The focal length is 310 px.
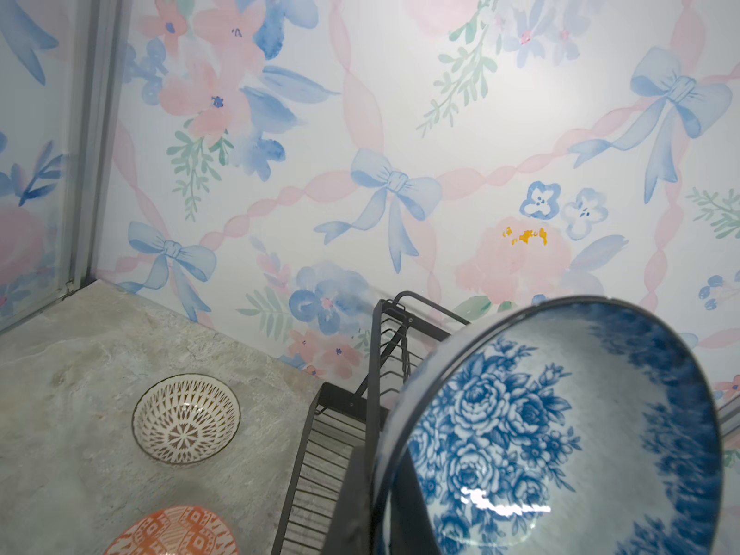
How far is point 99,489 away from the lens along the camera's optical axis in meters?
0.33

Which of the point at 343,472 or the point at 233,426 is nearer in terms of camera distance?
the point at 233,426

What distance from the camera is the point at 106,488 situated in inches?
13.22

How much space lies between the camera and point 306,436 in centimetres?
44.3

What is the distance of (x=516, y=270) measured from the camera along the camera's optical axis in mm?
526

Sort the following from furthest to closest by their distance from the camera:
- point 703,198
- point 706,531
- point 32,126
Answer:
point 703,198 > point 32,126 > point 706,531

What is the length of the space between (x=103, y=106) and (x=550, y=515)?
60.4 centimetres

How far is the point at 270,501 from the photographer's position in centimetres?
40.1

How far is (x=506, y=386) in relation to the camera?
125 mm

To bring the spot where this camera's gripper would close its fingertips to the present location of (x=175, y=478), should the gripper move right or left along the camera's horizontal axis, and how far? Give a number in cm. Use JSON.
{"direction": "left", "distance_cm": 23.5}

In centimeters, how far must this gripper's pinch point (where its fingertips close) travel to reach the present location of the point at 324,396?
45.4

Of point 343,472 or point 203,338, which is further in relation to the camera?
point 203,338

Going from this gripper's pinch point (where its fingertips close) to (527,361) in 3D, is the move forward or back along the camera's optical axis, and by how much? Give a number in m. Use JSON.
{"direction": "forward", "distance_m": 0.028}

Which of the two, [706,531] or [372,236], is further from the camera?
[372,236]

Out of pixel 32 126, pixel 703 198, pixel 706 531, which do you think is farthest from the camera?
pixel 703 198

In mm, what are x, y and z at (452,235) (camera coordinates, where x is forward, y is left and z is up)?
(506, -135, 63)

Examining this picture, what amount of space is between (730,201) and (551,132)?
30.5 cm

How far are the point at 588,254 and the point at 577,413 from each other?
48.6 centimetres

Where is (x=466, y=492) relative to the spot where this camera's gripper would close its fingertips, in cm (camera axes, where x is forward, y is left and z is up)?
(2.9, -3.7, -2.8)

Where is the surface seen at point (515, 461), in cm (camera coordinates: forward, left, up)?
(12.6, -6.1, -7.2)

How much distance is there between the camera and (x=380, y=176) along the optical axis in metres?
0.47

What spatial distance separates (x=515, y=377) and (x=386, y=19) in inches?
17.23

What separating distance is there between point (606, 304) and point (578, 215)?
18.58 inches

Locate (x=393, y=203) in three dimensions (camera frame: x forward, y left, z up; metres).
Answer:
(0.490, -0.037, 0.108)

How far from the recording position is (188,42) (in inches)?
16.25

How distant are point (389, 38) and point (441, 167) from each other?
0.17m

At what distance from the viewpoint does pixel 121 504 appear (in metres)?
0.33
